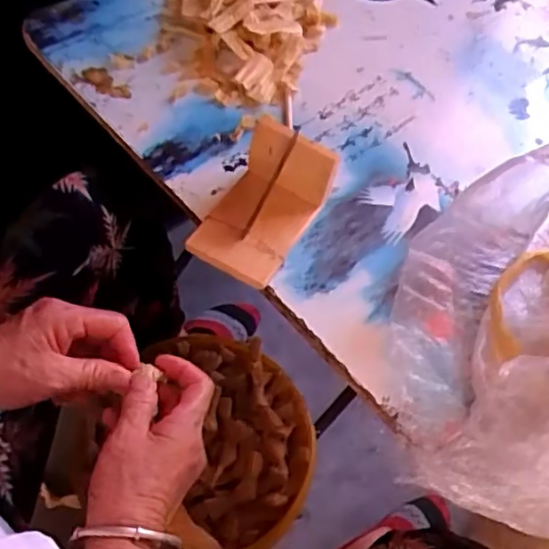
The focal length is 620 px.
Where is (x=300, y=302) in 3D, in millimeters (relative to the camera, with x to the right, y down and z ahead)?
(21, 22, 496)

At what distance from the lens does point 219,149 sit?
1.882 feet

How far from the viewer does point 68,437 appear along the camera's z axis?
2.147 ft

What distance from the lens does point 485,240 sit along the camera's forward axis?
1.765 ft

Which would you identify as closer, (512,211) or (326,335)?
(326,335)

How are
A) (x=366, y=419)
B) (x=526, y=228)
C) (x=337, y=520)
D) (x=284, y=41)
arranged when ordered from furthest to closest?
1. (x=366, y=419)
2. (x=337, y=520)
3. (x=284, y=41)
4. (x=526, y=228)

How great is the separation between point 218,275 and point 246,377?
0.393m

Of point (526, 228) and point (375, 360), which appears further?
point (526, 228)

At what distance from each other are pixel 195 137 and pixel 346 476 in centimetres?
56.2

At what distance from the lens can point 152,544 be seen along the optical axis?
377 mm

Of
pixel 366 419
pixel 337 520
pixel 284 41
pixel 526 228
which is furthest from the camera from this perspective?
pixel 366 419

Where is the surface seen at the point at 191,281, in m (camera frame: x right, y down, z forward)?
(-0.143, 0.012, 1.080)

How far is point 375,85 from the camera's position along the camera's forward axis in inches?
25.31

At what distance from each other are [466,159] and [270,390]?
0.326 meters

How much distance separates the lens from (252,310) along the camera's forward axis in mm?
1021

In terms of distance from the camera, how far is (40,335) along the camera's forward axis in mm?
417

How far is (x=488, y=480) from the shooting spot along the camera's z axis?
38.4 cm

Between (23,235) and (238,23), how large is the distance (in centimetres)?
29.2

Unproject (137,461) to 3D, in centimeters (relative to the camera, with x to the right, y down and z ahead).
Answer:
(-8.6, 11.7, 39.5)

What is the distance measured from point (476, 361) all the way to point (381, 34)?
1.325ft

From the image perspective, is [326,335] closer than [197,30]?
Yes

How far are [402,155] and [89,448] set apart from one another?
0.438m

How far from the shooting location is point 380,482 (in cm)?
89.1
